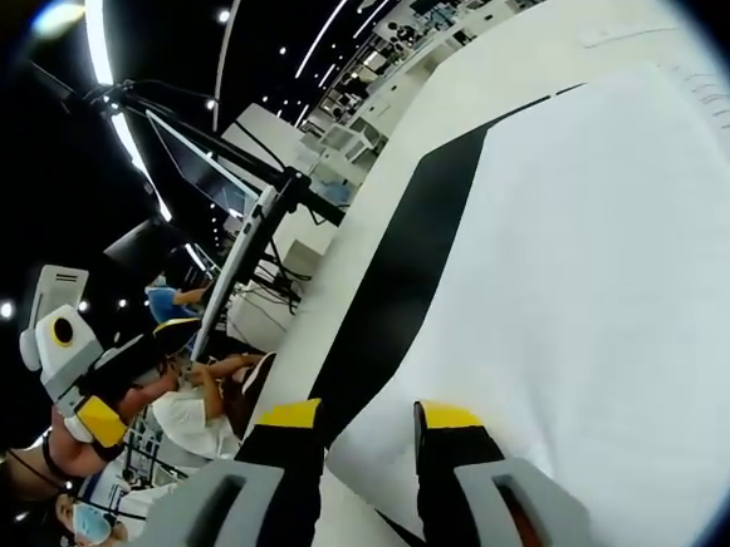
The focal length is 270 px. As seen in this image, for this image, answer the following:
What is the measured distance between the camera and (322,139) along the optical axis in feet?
9.81

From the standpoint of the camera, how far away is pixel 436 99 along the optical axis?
1.411 ft

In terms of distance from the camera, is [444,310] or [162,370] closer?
[444,310]

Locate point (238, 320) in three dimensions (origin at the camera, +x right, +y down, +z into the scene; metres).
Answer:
(-0.770, 0.278, 1.464)

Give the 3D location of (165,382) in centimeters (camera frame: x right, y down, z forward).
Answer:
(-18.6, 9.7, 17.9)

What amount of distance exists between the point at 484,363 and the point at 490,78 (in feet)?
1.27

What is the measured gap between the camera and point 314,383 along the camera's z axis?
229mm

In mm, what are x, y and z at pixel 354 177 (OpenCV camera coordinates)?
(-131, -1277, 3366)

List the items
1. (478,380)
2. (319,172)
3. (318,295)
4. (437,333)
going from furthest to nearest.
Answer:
(319,172) → (318,295) → (437,333) → (478,380)

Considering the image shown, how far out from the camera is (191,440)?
2.989ft

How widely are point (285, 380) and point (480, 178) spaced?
0.29 meters

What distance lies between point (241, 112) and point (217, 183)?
4.99 metres

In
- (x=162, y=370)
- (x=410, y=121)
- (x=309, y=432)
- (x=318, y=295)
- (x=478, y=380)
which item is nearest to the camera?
(x=309, y=432)

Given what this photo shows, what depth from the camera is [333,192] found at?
145.01 inches

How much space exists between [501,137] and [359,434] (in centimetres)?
24.8

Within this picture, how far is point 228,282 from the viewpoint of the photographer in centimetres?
32.2

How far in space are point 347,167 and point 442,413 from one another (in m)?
3.46

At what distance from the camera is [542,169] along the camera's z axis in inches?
4.98

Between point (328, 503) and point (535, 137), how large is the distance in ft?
0.95

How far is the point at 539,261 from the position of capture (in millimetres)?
103

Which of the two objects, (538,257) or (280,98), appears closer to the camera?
(538,257)

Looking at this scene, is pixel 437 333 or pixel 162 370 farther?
pixel 162 370

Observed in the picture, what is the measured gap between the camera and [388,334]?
178 mm
